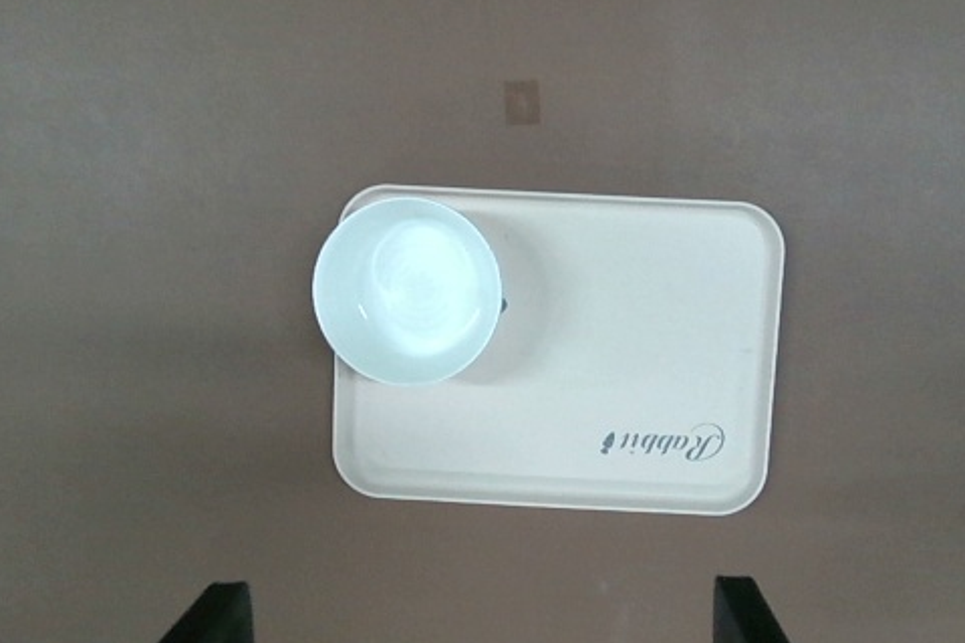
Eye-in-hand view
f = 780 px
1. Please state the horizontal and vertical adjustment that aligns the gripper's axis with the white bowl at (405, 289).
In the wrist camera view, aligning the jaws with the white bowl takes a move of 7.9 cm left and 3.6 cm up.
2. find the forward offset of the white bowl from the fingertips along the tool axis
To be level with the white bowl, the gripper must still advance 37.2 cm.
